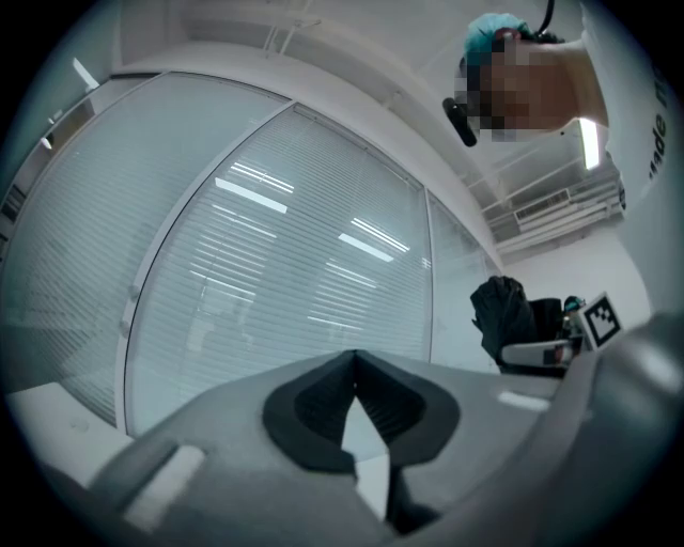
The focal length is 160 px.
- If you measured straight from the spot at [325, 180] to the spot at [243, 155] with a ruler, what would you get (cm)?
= 41.6
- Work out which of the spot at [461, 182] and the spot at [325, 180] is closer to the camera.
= spot at [325, 180]
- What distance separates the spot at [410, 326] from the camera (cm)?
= 79.5
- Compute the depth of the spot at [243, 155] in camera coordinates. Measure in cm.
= 56.5
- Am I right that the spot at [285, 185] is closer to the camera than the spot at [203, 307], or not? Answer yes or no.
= No.
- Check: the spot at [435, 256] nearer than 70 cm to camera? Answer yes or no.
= No.
